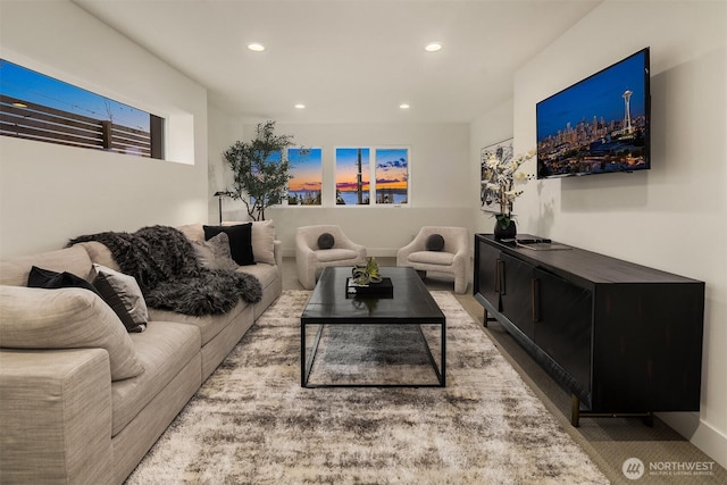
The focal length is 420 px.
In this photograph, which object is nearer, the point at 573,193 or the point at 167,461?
the point at 167,461

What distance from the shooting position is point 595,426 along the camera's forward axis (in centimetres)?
211

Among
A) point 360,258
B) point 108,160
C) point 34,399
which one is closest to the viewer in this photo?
point 34,399

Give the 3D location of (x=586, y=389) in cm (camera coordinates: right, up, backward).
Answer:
(106, -70, -198)

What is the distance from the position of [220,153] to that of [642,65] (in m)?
5.92

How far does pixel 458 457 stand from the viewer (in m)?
1.81

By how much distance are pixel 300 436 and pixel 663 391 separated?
1.70 m

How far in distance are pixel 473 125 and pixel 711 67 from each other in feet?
19.2

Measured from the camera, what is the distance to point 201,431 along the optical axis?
6.62ft

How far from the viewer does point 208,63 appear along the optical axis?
417cm

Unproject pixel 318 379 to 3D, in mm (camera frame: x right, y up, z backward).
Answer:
(-279, -856, -2586)

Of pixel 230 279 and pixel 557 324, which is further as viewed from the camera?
pixel 230 279

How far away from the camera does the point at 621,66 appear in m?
2.44

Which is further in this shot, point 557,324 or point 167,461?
point 557,324

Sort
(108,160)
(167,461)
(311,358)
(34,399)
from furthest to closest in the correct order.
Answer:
1. (108,160)
2. (311,358)
3. (167,461)
4. (34,399)

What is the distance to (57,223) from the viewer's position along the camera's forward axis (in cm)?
285

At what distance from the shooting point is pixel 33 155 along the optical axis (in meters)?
2.64

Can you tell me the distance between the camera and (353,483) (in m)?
1.64

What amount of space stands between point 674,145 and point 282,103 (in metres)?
4.97

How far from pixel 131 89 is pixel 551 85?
370 centimetres

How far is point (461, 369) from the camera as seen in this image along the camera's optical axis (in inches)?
108

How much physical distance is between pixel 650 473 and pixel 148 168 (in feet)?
14.1

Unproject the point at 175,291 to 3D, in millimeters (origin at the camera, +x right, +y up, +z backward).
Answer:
(-1274, -331, -2814)
